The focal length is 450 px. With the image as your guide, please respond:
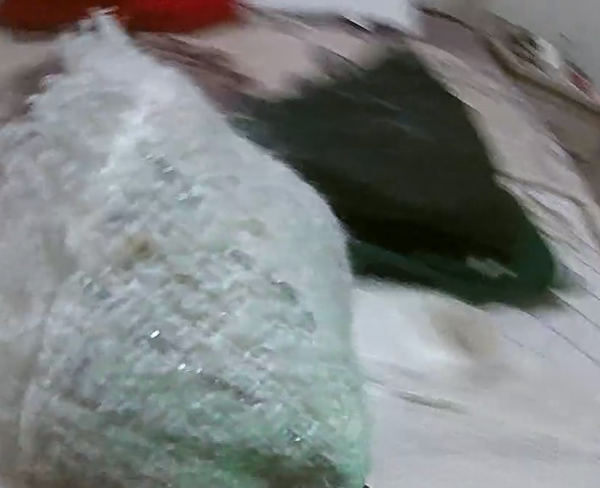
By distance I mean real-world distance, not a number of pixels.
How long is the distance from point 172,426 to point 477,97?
1006 millimetres

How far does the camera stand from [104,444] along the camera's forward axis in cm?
6.3

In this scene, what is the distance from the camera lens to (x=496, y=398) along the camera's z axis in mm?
359

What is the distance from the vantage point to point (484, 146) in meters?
0.479

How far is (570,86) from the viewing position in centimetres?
124.4

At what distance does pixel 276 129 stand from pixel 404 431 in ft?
0.925

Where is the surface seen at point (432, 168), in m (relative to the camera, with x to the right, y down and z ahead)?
(0.129, -0.077, 0.421)

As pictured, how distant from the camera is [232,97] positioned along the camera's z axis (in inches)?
26.76

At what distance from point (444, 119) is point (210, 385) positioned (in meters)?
0.461

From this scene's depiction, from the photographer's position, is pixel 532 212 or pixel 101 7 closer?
pixel 532 212

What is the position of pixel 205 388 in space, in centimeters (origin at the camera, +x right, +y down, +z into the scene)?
(-1.5, 2.3, 6.7)

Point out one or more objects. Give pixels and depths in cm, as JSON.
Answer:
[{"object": "dark green garment", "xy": [413, 184], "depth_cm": 40.7}]

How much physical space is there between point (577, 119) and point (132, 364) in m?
1.660

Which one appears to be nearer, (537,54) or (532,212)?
(532,212)

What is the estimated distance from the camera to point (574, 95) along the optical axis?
4.086 ft

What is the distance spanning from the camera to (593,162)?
1415 mm

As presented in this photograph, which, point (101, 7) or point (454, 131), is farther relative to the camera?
point (101, 7)

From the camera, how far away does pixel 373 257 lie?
0.421 metres
